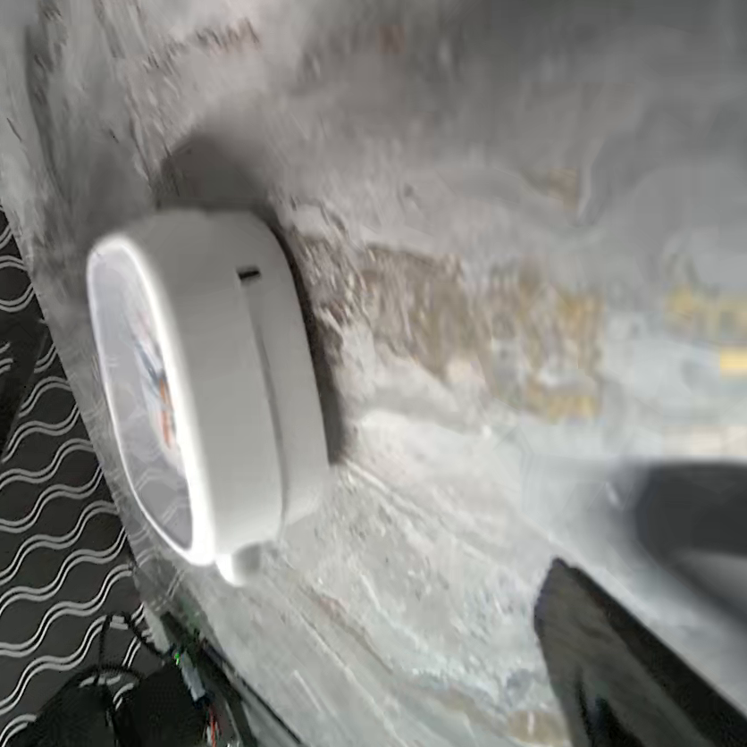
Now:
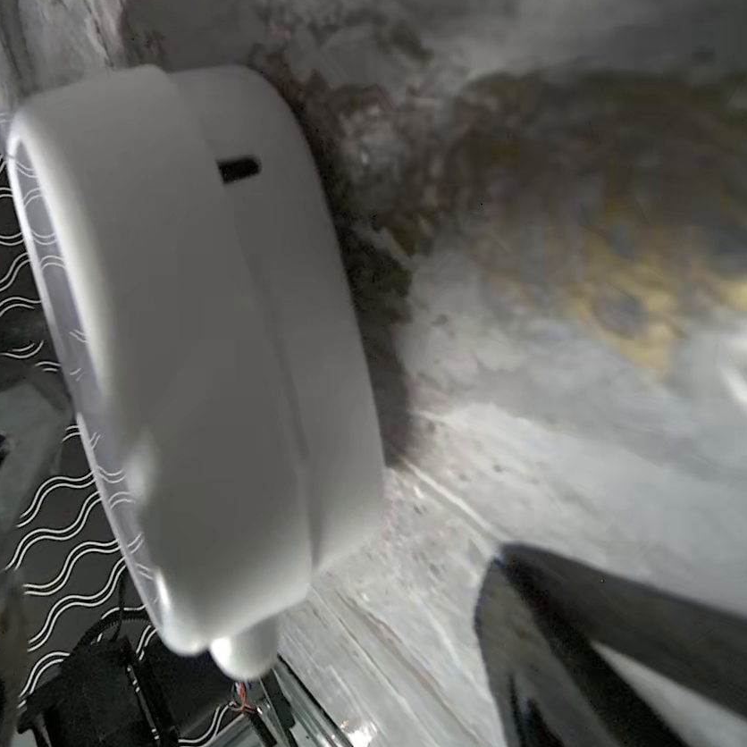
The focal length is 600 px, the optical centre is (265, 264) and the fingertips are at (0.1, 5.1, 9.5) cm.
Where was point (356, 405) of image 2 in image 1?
[312, 421]
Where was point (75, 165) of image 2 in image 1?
[169, 274]
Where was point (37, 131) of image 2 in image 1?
[138, 251]
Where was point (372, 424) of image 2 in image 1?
[321, 434]
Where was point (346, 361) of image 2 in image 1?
[307, 392]
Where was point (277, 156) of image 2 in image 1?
[270, 267]
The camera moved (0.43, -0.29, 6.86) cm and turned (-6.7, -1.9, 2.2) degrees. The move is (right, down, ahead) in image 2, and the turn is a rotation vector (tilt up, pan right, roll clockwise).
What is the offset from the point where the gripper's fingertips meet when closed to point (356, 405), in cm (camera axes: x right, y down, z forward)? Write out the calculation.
In image 1: (312, 421)
Lens distortion: small, but non-square pixels can throw off triangulation
Depth ≈ 9.3 cm
Right of the camera ≈ 1.4 cm
Down from the camera ≈ 2.0 cm
From the fingertips = (right, down, depth) − fingertips = (1.4, 2.0, 9.3) − (0.1, 5.1, 9.5) = (1.3, -3.1, -0.2) cm
Between the fingers? no
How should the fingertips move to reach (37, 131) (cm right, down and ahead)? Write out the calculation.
In image 1: (138, 251)
Lens distortion: small
Corrected for the turn = (138, 251) rotated by (6.7, 1.9, -2.2) degrees = (156, 185)
Shift in x = 156 − 37 = 119 px
Pixels from centre = 156 − 265 = -109 px
Depth = (focal length × move right − pixels from centre × move ahead) / shift = (600 × 0.43 − (-109) × 6.86) / 119 = (258 − (-747.74)) / 119 = 1005.74 / 119 = 8.5 cm
Right of the camera = (x − centre x) × depth / focal length = (37 − 265) × 8.5 / 600 = -3.2 cm
Down from the camera = (y − centre y) × depth / focal length = (131 − 264) × 8.5 / 600 = -1.9 cm
From the fingertips = (right, down, depth) − fingertips = (-3.2, -1.9, 8.5) − (0.1, 5.1, 9.5) = (-3.3, -7.0, -1.0) cm
Between the fingers? no
